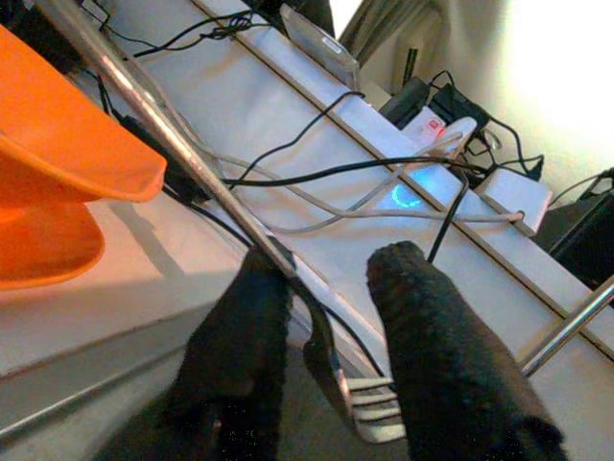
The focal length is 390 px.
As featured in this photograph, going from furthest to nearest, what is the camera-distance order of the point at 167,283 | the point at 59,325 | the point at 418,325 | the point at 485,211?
the point at 485,211
the point at 167,283
the point at 59,325
the point at 418,325

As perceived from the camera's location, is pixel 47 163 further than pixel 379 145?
No

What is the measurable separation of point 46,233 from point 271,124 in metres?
0.36

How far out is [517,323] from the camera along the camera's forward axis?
0.45 meters

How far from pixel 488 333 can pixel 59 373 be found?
157 mm

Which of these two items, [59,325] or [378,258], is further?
[59,325]

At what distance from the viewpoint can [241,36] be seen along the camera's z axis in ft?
1.70

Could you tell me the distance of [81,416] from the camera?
0.14 meters

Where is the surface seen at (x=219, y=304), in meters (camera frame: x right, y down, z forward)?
(-0.017, 0.016, 0.077)

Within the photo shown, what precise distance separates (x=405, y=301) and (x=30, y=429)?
0.13m

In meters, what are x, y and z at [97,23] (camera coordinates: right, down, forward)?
(-0.282, -0.272, 0.514)

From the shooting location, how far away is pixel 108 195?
5.94 inches

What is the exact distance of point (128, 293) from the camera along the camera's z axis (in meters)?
0.23

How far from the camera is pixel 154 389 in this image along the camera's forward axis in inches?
7.23

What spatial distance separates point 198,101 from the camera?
0.54 metres

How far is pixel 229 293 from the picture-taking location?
7.9cm

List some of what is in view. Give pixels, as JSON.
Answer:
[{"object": "metal fork", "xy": [327, 355]}]

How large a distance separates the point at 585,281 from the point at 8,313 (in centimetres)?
60.6
